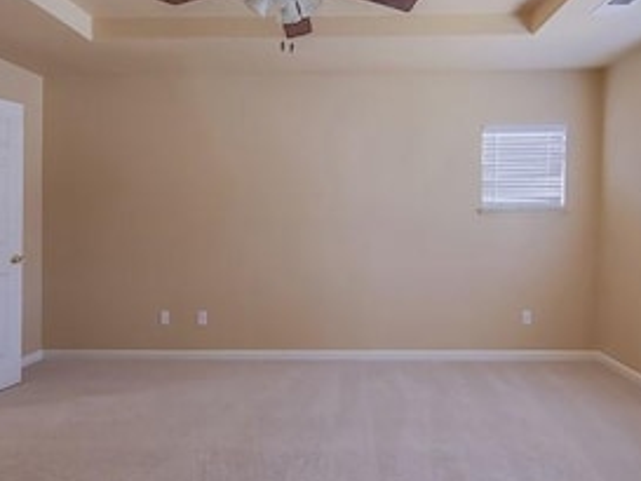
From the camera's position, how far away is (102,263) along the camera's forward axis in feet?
17.0

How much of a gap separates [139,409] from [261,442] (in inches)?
39.9

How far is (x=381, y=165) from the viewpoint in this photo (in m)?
5.21

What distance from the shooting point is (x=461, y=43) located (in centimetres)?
432

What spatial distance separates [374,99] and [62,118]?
2777 mm

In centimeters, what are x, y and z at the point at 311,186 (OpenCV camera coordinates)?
(-11, -47, 520)

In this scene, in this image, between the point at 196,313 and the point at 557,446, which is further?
the point at 196,313

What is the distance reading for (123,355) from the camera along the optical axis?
5.18 m

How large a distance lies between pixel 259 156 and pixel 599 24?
2717 millimetres

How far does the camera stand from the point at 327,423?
3.65 m

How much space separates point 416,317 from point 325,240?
1049mm

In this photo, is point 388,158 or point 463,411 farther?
point 388,158

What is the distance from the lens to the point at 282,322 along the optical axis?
5.22m

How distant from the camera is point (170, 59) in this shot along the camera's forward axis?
462 centimetres

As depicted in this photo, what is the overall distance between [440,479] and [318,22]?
294 cm

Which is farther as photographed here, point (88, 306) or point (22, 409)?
point (88, 306)

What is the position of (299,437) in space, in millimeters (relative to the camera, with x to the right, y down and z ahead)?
(-139, 1143, 3414)

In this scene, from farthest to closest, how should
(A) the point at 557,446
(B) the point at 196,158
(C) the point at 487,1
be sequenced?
(B) the point at 196,158, (C) the point at 487,1, (A) the point at 557,446

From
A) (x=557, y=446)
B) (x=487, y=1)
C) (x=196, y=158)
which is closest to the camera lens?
(x=557, y=446)

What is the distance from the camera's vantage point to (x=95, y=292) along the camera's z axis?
5.18m

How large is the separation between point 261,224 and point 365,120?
1.28 m

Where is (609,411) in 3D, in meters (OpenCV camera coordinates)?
(1.85, 1.11, 3.97)

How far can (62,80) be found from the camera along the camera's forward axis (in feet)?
16.8
